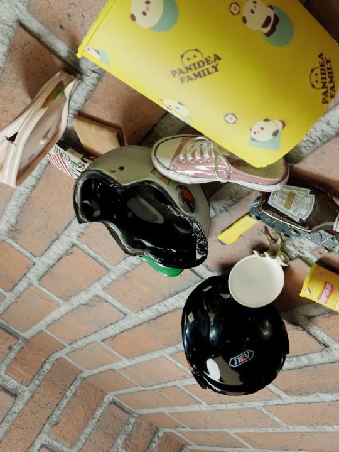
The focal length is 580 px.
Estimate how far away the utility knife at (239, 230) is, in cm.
116.9
